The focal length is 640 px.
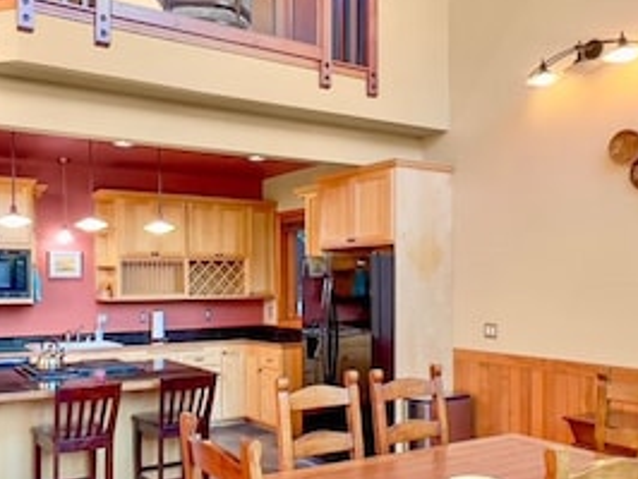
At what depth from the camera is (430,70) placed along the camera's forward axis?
4.99 metres

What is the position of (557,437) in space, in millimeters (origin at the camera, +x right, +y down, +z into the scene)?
(1515, 1284, 4314)

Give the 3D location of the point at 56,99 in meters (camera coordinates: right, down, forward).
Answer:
(-1.52, -0.80, 3.58)

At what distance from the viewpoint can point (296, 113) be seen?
4.45 metres

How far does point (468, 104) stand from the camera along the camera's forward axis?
491 centimetres

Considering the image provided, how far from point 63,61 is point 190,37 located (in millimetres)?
809

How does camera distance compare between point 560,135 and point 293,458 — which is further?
point 560,135

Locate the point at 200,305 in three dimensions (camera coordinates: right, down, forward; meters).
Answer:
(-1.32, 0.72, 6.88)

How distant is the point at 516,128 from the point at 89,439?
343 cm

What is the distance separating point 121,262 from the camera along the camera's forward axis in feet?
20.4

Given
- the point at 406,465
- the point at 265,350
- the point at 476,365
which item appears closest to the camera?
the point at 406,465

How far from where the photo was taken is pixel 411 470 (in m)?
2.47

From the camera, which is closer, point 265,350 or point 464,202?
point 464,202

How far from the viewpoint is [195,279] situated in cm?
673

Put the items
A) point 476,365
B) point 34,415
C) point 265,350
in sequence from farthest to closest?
point 265,350 → point 476,365 → point 34,415

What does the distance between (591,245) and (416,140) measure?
1638mm

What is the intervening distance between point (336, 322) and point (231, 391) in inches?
78.5

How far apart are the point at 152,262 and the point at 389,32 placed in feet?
10.8

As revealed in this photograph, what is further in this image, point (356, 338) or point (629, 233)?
point (356, 338)

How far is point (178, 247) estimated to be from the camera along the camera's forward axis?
653 centimetres

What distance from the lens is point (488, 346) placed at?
4.77 m

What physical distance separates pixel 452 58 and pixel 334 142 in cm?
114

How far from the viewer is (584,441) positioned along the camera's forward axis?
3.84 meters
